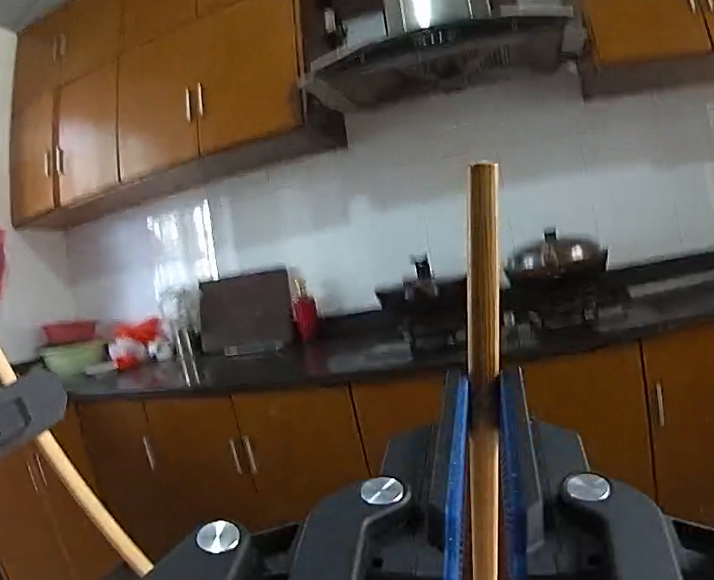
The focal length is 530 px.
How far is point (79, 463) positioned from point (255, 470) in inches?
31.27

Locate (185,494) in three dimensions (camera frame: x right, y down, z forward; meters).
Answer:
(-0.603, 0.675, 1.635)

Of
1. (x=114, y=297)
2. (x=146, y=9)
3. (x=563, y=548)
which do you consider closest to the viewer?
(x=563, y=548)

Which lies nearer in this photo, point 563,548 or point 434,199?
point 563,548

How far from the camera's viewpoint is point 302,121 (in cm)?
162.8

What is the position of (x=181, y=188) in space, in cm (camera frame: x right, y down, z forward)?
(-75.7, -40.7, 214.2)

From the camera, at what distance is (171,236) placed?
227.5 cm

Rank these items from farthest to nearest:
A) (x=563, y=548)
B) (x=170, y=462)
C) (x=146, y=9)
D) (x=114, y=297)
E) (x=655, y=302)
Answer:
(x=114, y=297) > (x=146, y=9) > (x=170, y=462) > (x=655, y=302) > (x=563, y=548)

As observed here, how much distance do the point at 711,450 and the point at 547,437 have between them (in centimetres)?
139.0

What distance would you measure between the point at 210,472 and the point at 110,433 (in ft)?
1.485

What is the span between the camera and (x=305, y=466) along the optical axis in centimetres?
146.9

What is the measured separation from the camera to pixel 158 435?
164.4cm

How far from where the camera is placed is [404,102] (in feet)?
6.183

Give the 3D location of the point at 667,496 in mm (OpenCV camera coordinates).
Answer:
(782, 571, 1157)

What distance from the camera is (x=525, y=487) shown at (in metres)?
0.078

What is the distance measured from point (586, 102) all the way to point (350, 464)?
56.50 inches

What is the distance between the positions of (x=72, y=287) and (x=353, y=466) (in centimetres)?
191.5

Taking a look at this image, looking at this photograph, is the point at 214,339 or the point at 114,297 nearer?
the point at 214,339

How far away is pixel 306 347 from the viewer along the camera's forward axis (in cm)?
184.1

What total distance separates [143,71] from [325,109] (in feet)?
2.500

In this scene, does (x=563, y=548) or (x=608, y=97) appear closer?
(x=563, y=548)

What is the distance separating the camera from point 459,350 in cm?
135.1

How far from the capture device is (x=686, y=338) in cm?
111.4
